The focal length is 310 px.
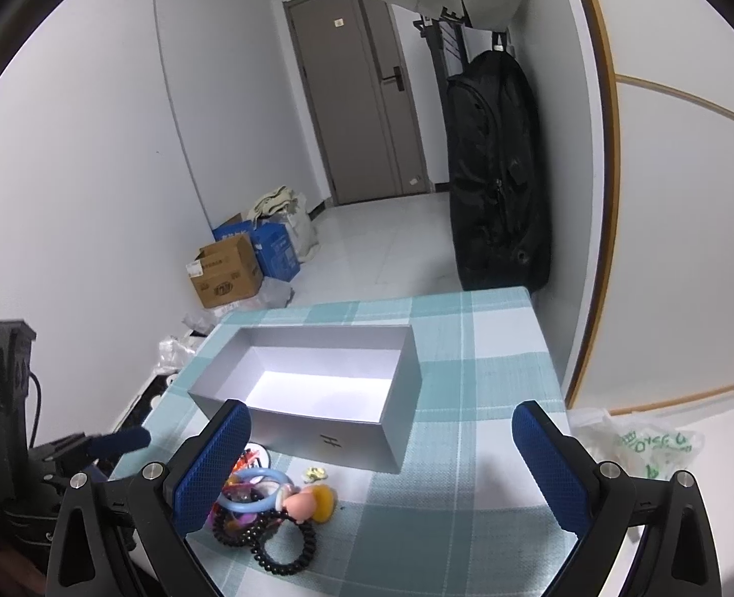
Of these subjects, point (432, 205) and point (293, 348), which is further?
point (432, 205)

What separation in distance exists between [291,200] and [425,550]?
1590 millimetres

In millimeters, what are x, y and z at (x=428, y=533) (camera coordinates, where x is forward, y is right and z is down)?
(153, 37, 147)

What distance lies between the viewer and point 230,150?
1479 mm

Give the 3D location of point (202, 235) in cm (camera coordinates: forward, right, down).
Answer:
(130.1, -77.4, -29.8)

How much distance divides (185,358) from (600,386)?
48.80 inches

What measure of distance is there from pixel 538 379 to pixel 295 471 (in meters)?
0.22

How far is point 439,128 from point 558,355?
2.21 meters

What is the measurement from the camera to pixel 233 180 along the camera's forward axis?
5.001ft

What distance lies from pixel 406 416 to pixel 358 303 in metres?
0.22

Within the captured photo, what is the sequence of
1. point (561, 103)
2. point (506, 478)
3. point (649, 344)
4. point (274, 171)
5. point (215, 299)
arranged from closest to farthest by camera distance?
point (506, 478) → point (561, 103) → point (649, 344) → point (215, 299) → point (274, 171)

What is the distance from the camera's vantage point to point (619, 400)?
408 millimetres

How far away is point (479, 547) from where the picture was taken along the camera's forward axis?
135 mm

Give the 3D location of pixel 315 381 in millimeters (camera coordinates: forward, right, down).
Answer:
(304, -52, 82)

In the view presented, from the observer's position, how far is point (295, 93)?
213.8 centimetres

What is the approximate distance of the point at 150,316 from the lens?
3.306 feet

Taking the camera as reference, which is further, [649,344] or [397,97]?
[397,97]

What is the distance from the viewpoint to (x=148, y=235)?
3.295ft

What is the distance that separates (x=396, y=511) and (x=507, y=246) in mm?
412

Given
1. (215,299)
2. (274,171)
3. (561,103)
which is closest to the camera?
(561,103)

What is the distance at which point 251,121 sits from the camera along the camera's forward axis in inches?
64.62

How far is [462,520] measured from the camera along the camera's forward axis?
155 millimetres

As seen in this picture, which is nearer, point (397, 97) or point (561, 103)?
point (561, 103)
